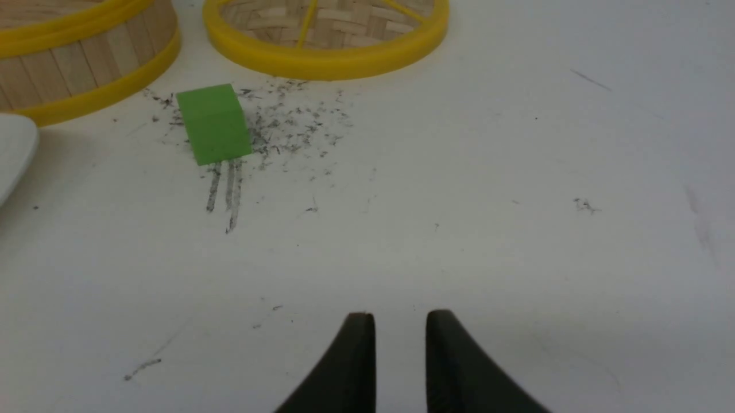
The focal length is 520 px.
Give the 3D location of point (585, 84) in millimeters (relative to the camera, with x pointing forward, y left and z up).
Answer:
(417, -165, 105)

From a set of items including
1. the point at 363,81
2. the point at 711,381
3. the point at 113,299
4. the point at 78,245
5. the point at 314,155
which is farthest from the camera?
the point at 363,81

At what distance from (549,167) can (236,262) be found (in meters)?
0.21

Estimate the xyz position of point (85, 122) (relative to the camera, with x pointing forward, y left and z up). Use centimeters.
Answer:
(37.1, 20.7, 6.7)

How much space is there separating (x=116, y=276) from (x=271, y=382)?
0.11 m

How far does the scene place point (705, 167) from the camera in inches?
13.58

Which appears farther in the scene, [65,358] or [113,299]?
[113,299]

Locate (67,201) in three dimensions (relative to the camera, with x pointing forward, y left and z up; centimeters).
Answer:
(31.3, 18.6, 0.9)

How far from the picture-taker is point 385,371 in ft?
0.78

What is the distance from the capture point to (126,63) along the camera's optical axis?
0.38m

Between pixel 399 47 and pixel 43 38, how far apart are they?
0.816ft

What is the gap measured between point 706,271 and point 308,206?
225 mm

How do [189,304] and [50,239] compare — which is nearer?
[189,304]

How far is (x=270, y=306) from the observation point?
26.3cm

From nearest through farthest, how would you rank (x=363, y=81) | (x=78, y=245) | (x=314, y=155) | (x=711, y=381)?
(x=711, y=381) → (x=78, y=245) → (x=314, y=155) → (x=363, y=81)

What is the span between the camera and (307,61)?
1.330 feet

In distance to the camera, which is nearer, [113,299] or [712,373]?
[712,373]

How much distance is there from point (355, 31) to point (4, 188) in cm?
26.9

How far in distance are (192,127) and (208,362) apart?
5.92 inches

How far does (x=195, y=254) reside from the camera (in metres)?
0.29

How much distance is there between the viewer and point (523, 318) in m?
0.26

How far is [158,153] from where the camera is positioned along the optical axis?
1.140 ft

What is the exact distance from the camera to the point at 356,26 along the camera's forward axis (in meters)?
0.43
